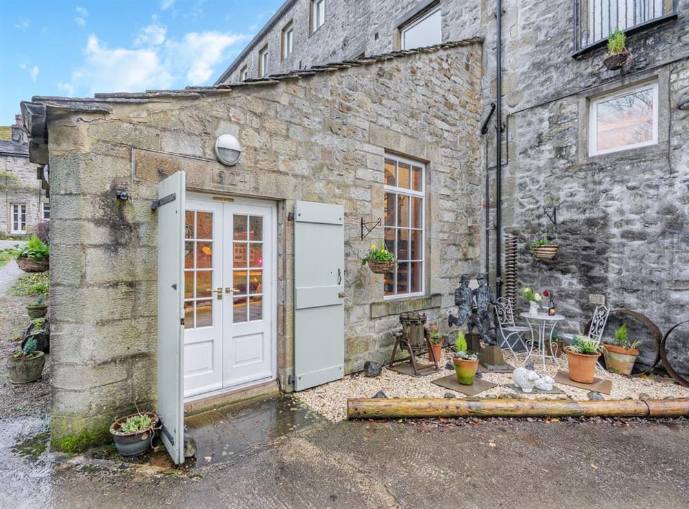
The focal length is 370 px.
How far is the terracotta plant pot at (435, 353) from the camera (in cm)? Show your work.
Edge pixels: (436, 342), (436, 361)
Physical size: about 25.3 cm
Apparent size = 361 - 342 = 19 px
Depth = focal length * physical size / apparent size = 370 * 25.3 / 19 = 492.7 cm
